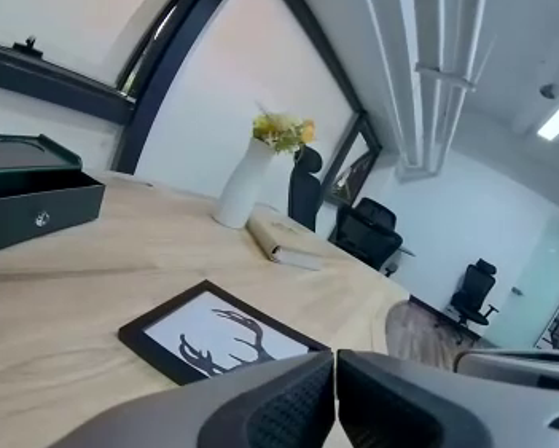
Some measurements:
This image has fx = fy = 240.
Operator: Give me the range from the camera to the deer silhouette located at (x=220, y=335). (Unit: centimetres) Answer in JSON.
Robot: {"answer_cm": 25.0}
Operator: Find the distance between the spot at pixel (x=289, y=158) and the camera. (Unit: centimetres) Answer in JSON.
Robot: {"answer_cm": 160.3}
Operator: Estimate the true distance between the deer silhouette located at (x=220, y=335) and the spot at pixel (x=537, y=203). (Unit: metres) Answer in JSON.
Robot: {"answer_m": 4.328}
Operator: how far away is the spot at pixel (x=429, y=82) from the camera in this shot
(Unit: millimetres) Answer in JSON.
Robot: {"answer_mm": 1390}
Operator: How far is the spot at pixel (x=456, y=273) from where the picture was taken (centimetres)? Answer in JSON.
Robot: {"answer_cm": 284.4}
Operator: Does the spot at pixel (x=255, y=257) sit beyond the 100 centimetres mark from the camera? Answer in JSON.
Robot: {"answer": false}
